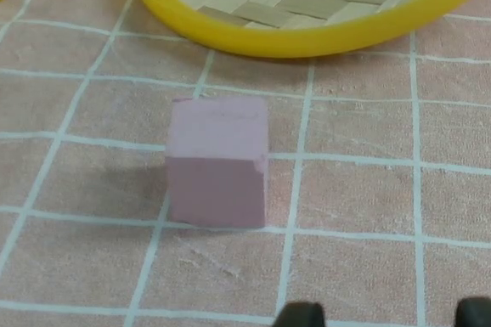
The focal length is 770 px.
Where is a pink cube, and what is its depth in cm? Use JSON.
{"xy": [218, 141], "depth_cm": 27.0}
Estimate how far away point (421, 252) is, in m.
0.282
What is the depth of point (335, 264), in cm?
27.6
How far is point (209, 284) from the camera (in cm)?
26.6
